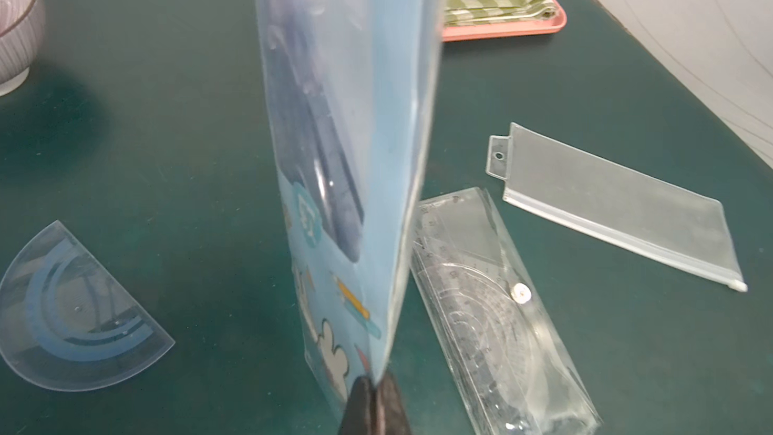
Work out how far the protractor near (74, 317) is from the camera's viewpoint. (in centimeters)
19.7 cm or so.

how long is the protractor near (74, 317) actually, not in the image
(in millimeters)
92 mm or so.

